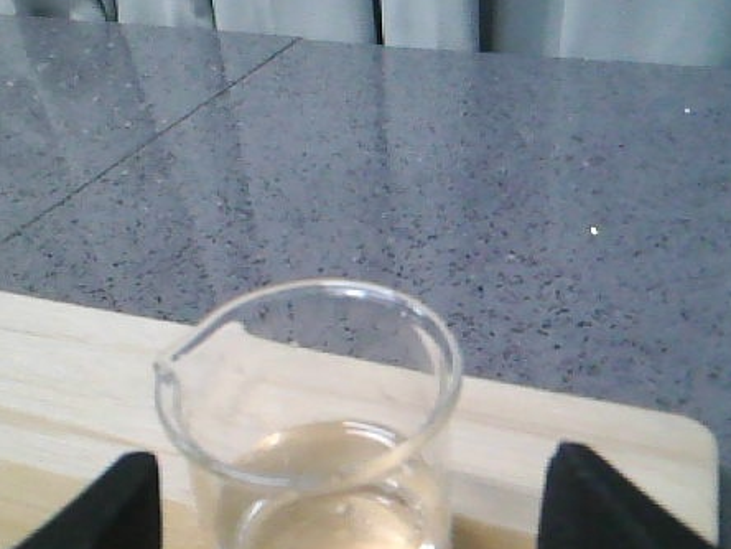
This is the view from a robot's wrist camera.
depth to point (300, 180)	36 centimeters.
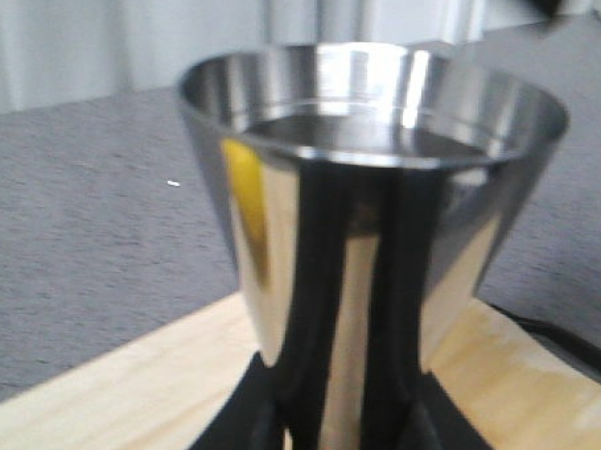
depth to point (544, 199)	47 centimeters.
